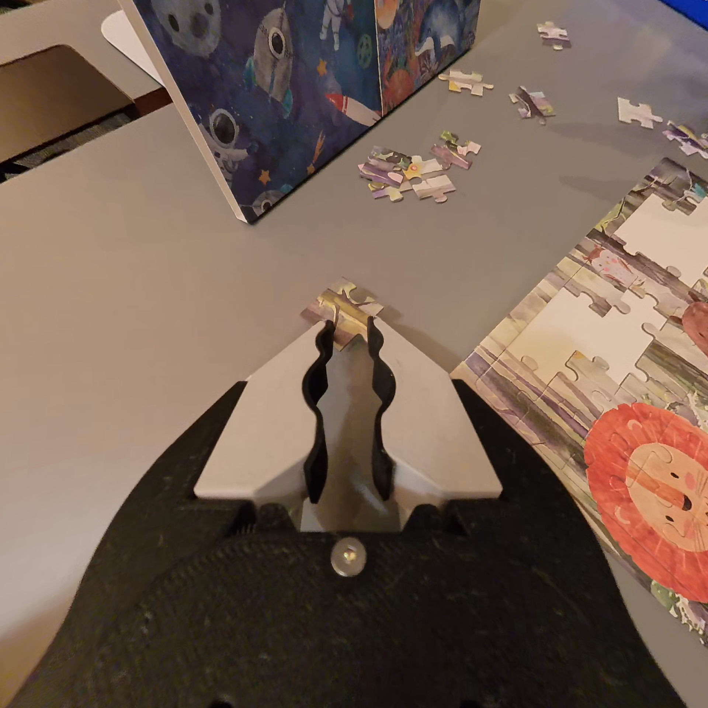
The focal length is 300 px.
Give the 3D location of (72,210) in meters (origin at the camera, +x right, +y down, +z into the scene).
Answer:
(-0.183, -0.093, 0.193)

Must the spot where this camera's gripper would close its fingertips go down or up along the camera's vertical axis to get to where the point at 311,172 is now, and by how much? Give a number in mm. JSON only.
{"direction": "up", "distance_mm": 117}

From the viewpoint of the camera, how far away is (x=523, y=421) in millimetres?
167

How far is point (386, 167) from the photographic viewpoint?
0.743 feet

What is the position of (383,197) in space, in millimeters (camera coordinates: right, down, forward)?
(22, -115, 218)

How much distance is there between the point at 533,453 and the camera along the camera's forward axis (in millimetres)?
73

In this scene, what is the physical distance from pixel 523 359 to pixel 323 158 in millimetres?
196

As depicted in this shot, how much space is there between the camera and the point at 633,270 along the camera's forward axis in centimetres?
21.1

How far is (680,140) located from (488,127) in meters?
0.178

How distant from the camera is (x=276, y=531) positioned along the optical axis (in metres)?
0.056

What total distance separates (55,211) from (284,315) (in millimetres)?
166

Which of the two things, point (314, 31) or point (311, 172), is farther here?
point (311, 172)

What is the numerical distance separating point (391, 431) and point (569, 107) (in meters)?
0.364

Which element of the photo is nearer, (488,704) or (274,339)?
(488,704)

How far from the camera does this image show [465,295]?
19.4 cm

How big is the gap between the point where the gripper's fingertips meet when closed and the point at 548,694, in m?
0.131

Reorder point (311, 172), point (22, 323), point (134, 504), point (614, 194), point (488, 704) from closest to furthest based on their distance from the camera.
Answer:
point (488, 704) → point (134, 504) → point (22, 323) → point (311, 172) → point (614, 194)

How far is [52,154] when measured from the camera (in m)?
0.216

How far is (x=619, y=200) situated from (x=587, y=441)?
0.655ft

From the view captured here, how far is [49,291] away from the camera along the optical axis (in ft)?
0.567

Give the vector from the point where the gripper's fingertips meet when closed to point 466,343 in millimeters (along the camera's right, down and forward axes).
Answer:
(69, 8, 29)

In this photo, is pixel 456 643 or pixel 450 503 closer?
pixel 456 643

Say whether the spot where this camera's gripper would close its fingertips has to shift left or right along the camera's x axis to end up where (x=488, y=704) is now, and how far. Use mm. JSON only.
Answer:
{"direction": "right", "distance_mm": 17}

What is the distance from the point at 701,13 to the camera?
335mm

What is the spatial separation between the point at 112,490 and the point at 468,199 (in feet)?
0.927

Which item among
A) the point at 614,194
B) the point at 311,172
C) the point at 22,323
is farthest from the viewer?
the point at 614,194

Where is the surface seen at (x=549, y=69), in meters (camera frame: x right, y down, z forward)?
(0.190, -0.278, 0.289)
